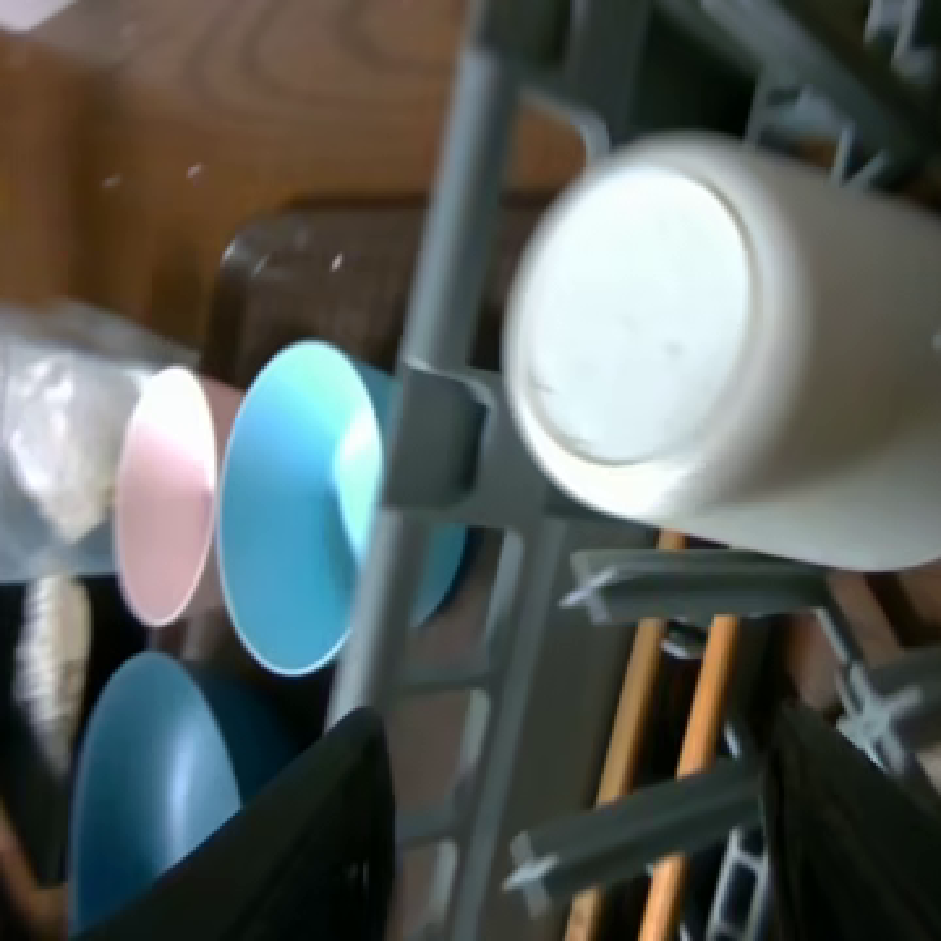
What is the two-direction offset between the gripper axis and the cup @ x=746, y=409?
[1] left: 0.025 metres, up: 0.031 metres
[2] right: 0.025 metres, up: 0.031 metres
[3] right: 0.025 metres, down: 0.031 metres
[4] left: 0.025 metres, down: 0.031 metres

2

How far is the cup @ x=746, y=409 from where the picture was taken?
[1] 0.020 metres
[2] 0.035 metres
[3] 0.114 metres
[4] 0.063 metres

3

